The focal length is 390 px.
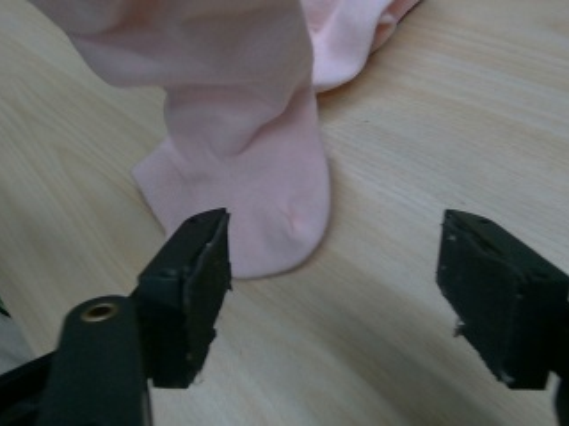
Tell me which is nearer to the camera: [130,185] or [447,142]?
[447,142]

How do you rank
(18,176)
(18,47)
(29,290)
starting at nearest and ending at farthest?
(29,290) → (18,176) → (18,47)

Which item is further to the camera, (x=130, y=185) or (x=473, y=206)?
(x=130, y=185)

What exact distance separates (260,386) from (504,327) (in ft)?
0.29

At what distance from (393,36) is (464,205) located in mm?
98

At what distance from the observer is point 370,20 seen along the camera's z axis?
0.526ft

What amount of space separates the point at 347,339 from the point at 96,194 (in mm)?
145

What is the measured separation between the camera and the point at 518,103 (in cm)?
14.8

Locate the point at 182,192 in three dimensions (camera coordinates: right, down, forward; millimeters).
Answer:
(-45, -9, 172)

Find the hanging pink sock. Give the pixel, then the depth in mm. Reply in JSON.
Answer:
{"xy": [255, 190], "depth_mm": 161}

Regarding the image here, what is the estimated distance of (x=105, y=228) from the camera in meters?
0.19

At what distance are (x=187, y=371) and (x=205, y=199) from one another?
0.330ft

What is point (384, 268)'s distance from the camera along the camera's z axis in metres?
0.14

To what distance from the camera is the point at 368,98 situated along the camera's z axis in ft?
0.57

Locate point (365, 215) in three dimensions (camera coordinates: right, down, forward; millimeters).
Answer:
(31, 1, 147)

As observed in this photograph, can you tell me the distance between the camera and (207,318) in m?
0.08

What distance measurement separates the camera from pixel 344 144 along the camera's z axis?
0.542 feet

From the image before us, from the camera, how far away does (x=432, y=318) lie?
0.402 feet
